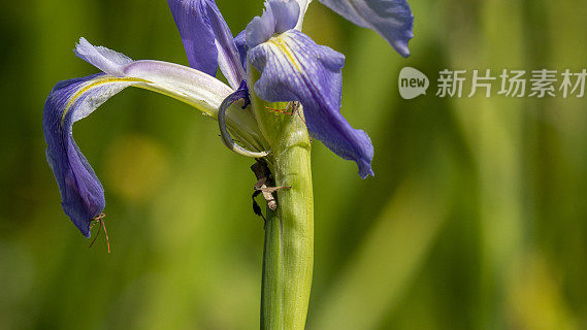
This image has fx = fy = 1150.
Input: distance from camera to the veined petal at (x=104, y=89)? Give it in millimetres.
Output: 306mm.
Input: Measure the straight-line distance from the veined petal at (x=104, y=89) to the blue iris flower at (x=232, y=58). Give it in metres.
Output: 0.04m.
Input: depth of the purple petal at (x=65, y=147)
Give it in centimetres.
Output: 30cm.
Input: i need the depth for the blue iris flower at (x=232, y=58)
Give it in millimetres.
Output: 317mm.
